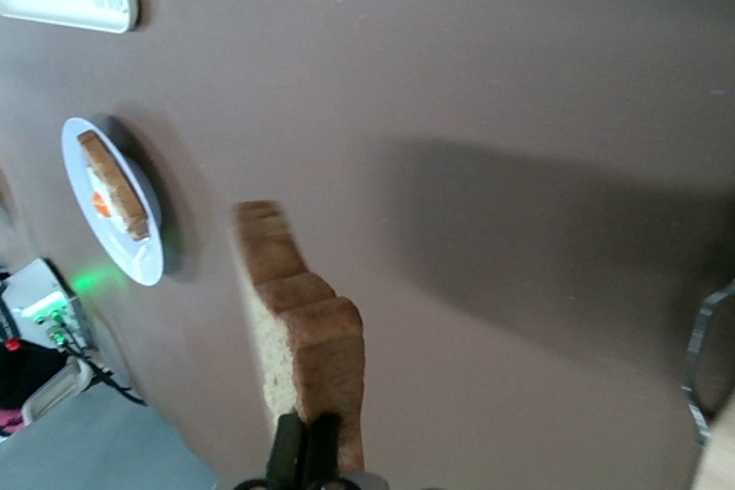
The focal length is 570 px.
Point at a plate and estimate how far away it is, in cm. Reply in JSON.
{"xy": [137, 260], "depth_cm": 71.8}
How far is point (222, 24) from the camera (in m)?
0.428
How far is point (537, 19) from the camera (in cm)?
26.1
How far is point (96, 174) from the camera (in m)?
0.625
